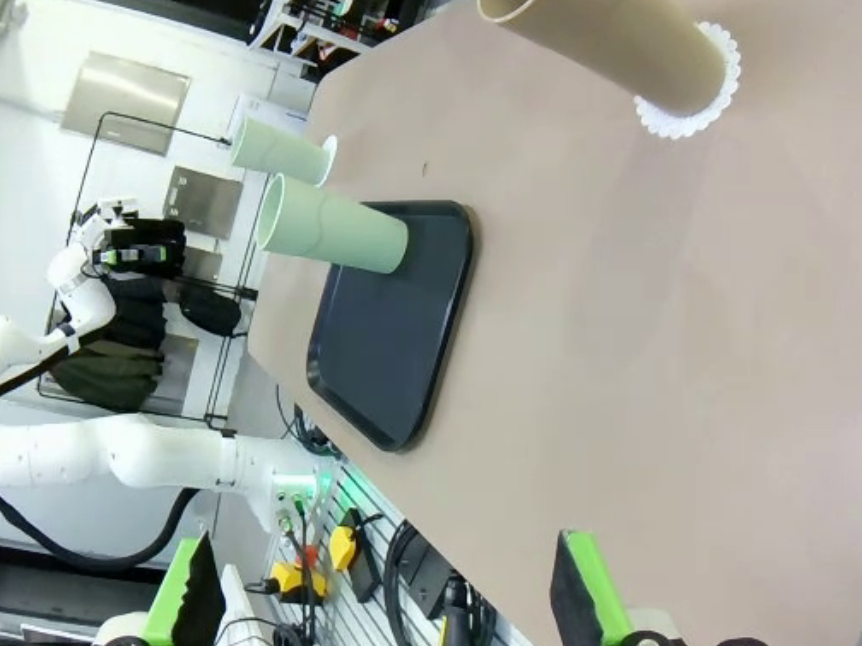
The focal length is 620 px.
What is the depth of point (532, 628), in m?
0.418
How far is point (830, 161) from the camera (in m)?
0.265
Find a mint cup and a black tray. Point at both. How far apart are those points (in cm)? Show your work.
Mint cup: pixel (312, 223), depth ≈ 63.5 cm
Black tray: pixel (380, 337), depth ≈ 71.9 cm
Difference across the image ≈ 13.6 cm
Depth difference = 71.9 − 63.5 = 8.4 cm
Distance = √(difference across the image² + depth difference²) = √(13.6² + 8.4²) = 16.0 cm
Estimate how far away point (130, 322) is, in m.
4.008
